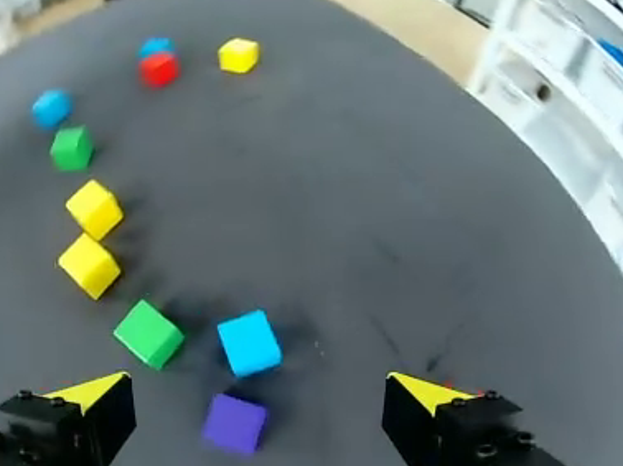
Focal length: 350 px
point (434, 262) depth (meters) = 0.279
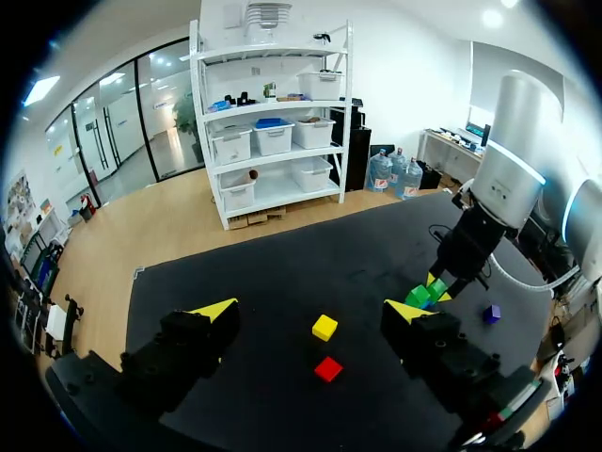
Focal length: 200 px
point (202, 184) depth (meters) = 2.351
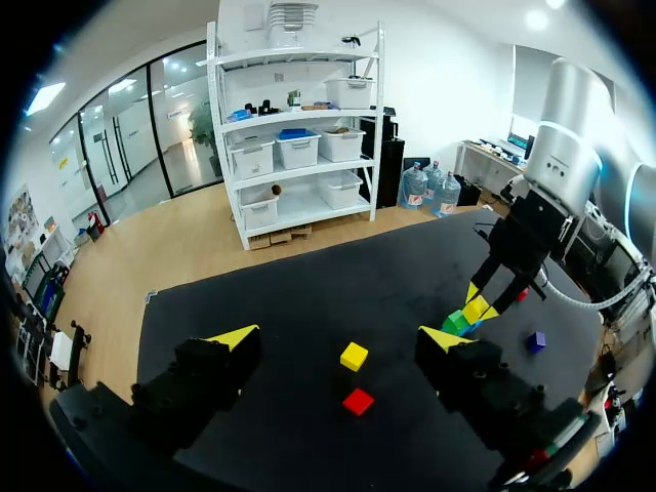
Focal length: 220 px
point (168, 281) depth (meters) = 1.370
